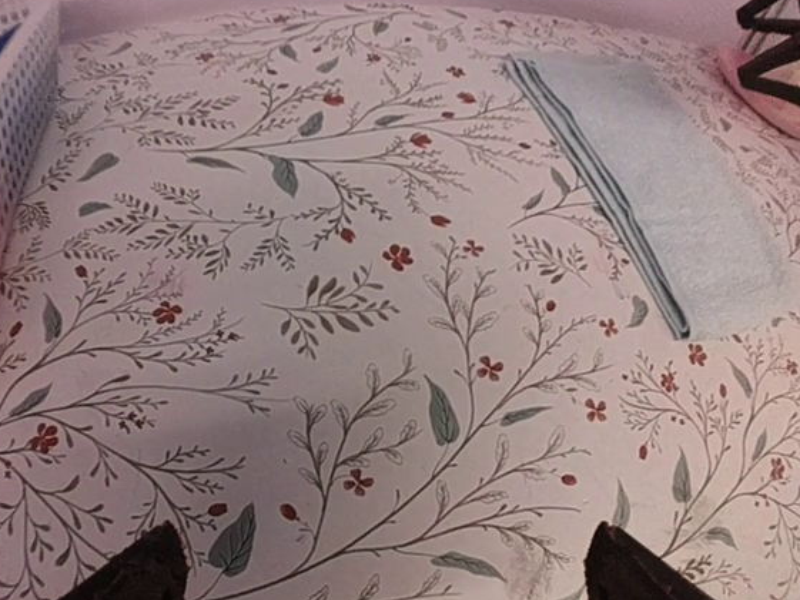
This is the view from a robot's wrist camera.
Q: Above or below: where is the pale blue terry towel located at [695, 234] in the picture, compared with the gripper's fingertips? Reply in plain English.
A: The pale blue terry towel located at [695, 234] appears above the gripper's fingertips in the picture.
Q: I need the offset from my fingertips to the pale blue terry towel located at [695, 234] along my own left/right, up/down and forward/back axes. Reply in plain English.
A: 0.237 m right, 0.005 m up and 0.253 m forward in the gripper frame.
